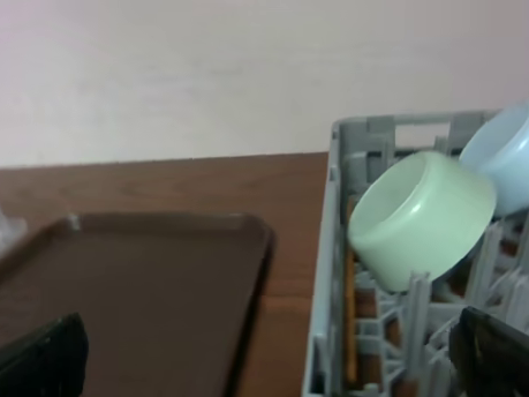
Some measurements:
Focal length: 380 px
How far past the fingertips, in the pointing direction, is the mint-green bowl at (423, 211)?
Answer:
approx. 155 millimetres
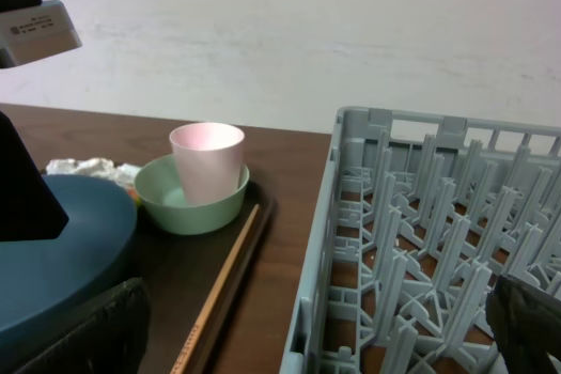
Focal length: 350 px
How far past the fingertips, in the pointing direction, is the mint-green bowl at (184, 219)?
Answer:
approx. 216 millimetres
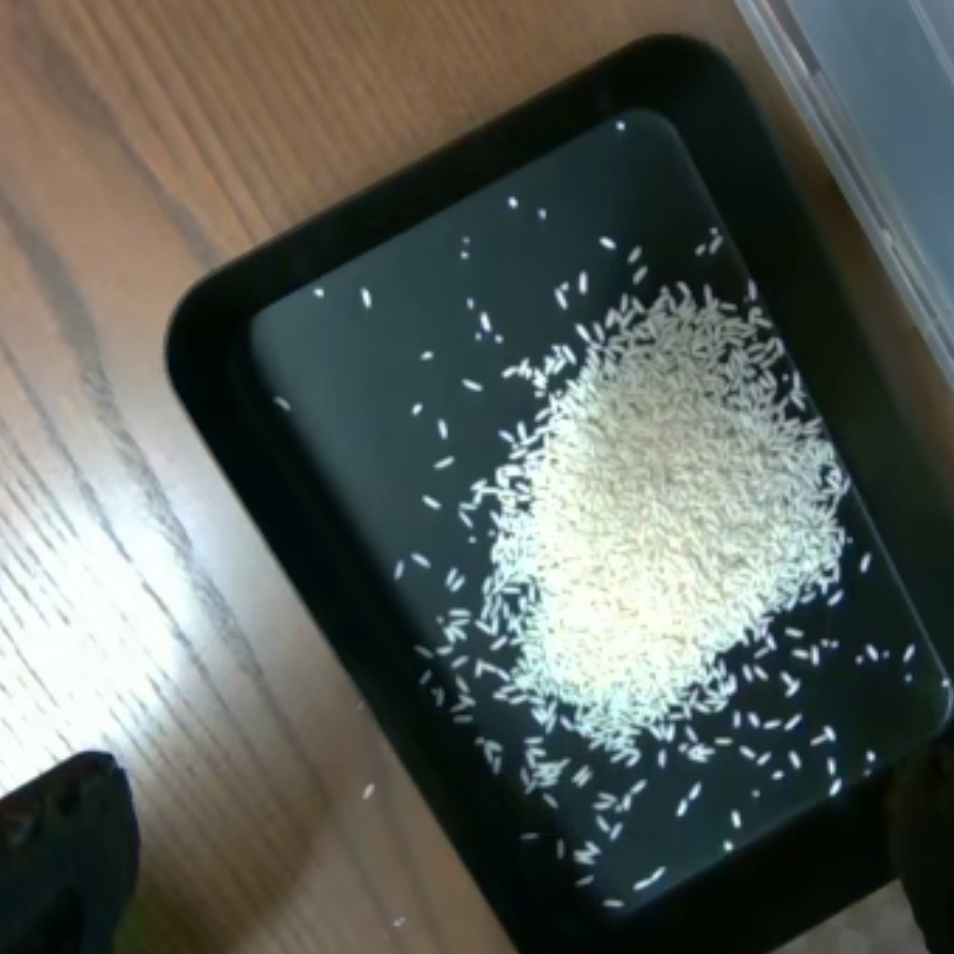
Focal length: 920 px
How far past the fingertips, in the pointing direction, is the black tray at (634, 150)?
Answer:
approx. 244 millimetres
